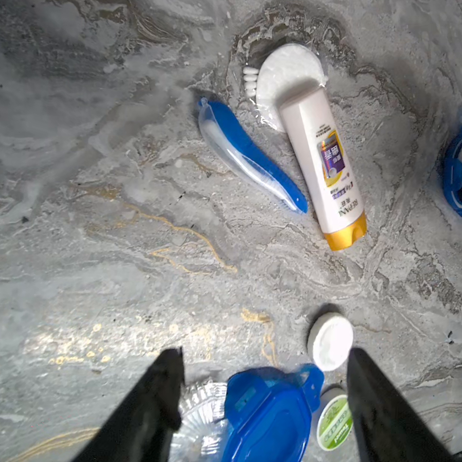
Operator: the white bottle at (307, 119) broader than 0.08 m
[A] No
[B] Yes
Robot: [A] No
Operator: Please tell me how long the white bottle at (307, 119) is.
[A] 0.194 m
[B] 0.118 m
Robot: [B] 0.118 m
